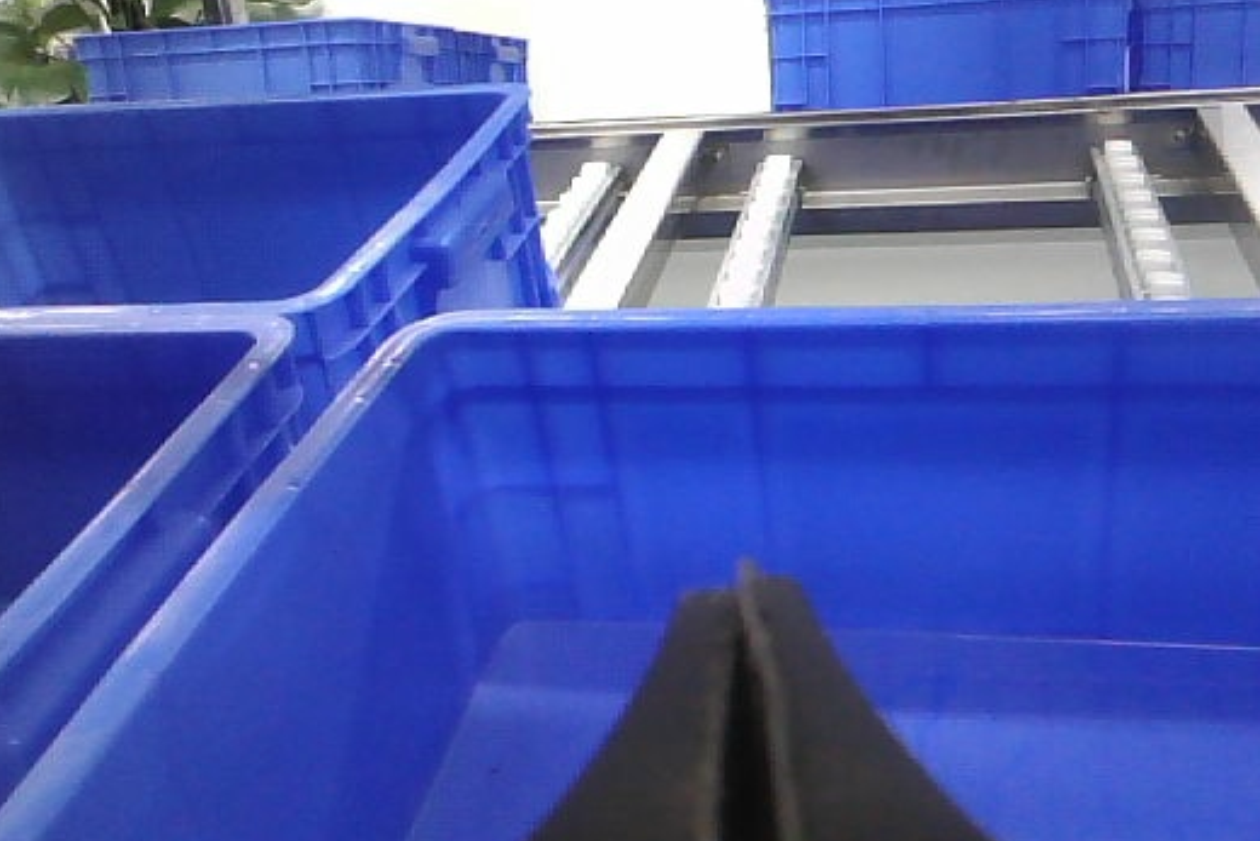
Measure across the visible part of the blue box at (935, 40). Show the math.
Real span ≈ 41.8 cm
Edges: (772, 51), (1125, 28)
Apparent span = sqrt((1125 - 772)^2 + (51 - 28)^2) = 354 px
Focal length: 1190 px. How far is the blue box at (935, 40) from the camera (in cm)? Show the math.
Depth = focal length * real span / apparent span = 1190 * 41.8 / 354 = 140.5 cm
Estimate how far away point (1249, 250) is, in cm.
88.6
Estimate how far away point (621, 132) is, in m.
1.149
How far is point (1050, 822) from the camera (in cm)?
44.1
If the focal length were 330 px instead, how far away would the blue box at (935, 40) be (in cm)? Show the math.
Depth = focal length * real span / apparent span = 330 * 41.8 / 354 = 39.0 cm
